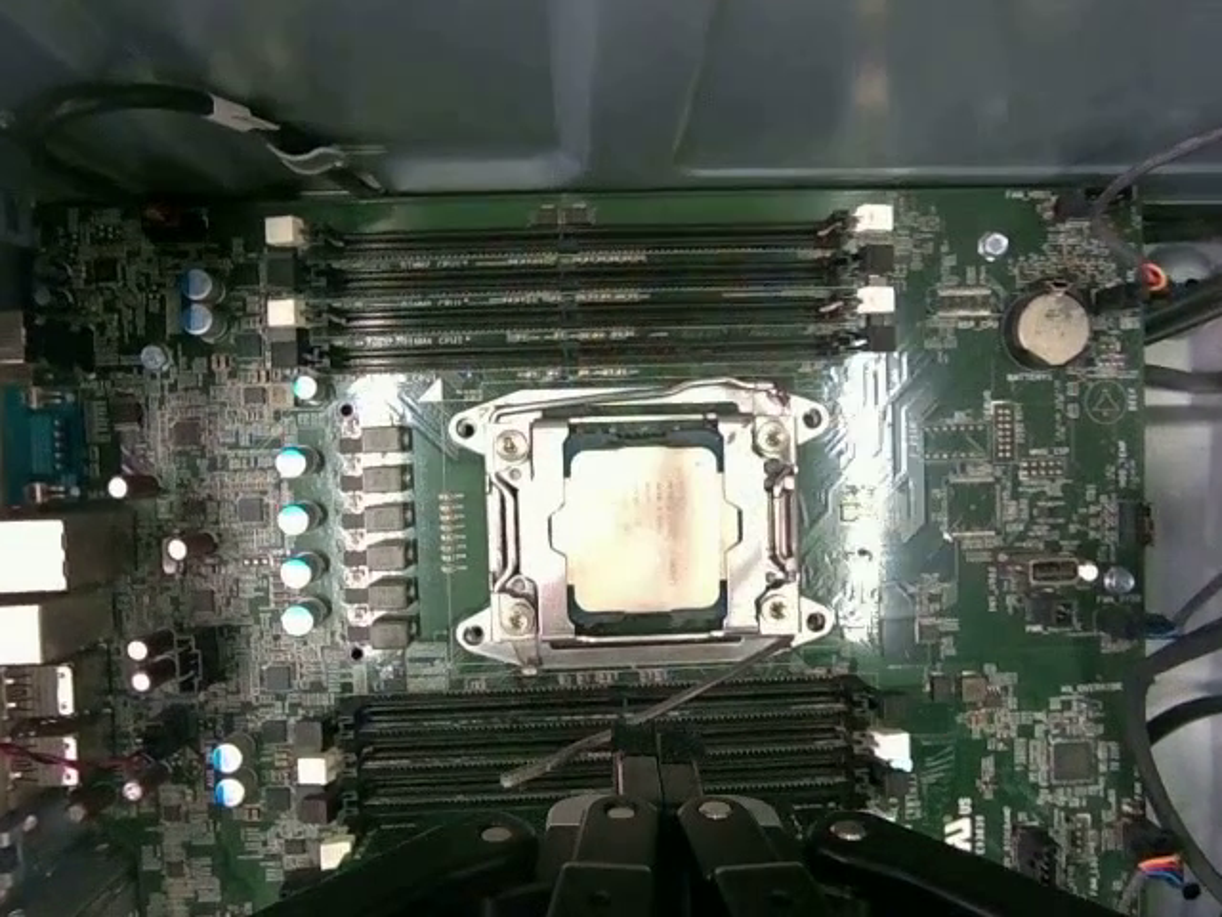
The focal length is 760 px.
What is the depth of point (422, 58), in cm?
14.4
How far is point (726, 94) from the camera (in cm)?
15.7
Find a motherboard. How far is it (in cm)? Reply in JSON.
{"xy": [443, 478], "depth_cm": 20.7}
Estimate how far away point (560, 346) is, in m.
0.20
